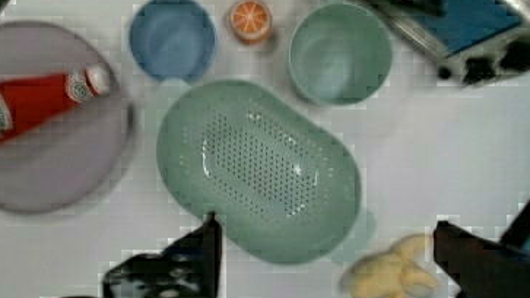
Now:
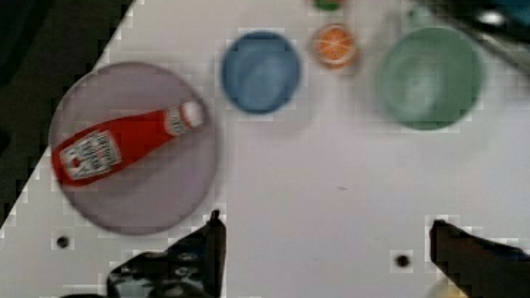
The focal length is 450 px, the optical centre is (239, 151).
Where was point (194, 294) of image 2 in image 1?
on the gripper
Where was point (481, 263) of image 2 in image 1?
on the gripper
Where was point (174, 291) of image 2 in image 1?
on the gripper
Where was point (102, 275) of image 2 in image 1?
out of view
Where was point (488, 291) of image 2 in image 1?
on the gripper
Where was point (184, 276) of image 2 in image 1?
on the gripper
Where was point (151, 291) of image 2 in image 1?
on the gripper
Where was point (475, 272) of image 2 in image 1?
on the gripper
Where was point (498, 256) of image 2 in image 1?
on the gripper
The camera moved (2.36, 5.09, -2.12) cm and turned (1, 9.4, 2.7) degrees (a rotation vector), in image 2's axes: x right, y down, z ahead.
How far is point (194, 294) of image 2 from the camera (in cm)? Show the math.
Same point in image 1: it moves with the camera, so can't triangulate
Estimated depth ≈ 10.2 cm
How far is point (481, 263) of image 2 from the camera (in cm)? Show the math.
Same point in image 1: it moves with the camera, so can't triangulate
Estimated depth ≈ 14.0 cm
